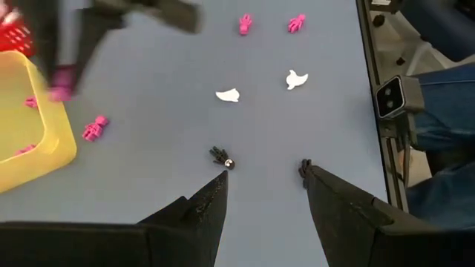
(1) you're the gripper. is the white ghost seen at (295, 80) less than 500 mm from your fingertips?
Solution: Yes
